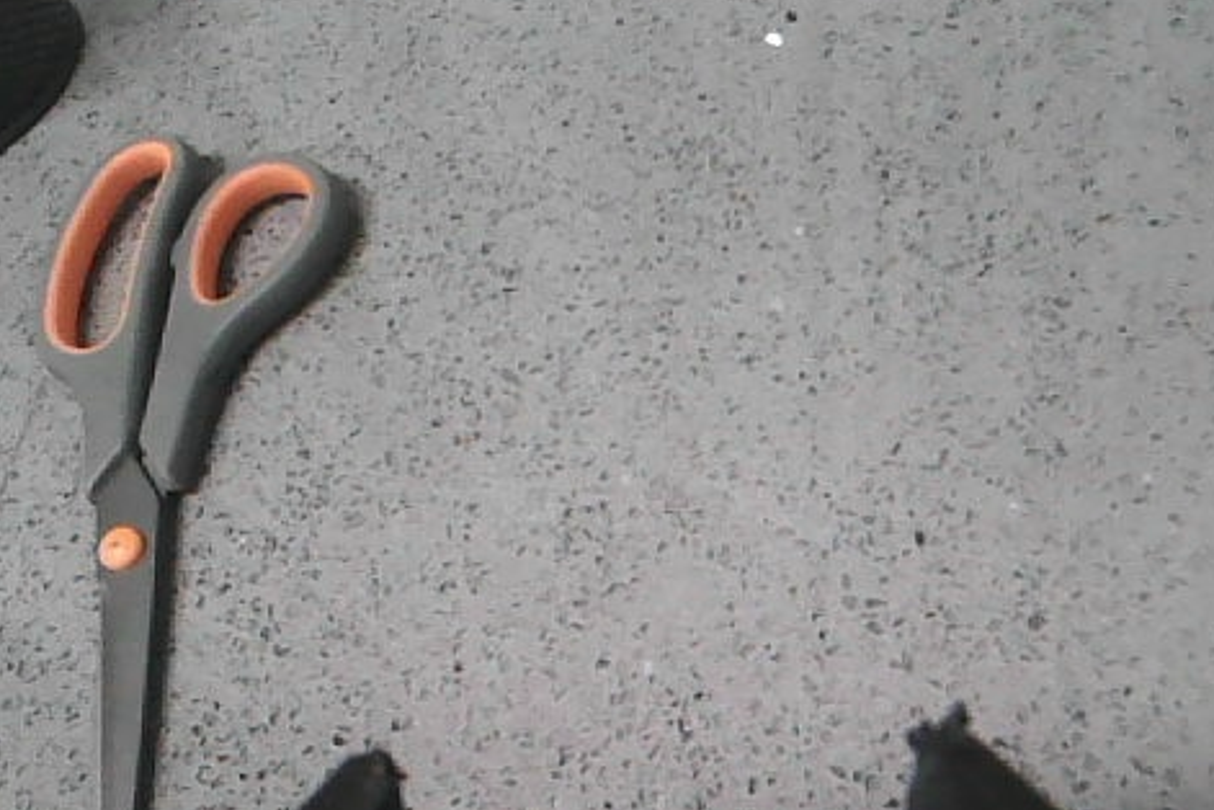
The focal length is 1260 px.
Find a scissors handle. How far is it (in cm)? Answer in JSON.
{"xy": [215, 326], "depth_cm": 30.3}
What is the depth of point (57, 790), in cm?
26.3
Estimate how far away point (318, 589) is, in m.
0.28
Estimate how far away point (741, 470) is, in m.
0.27
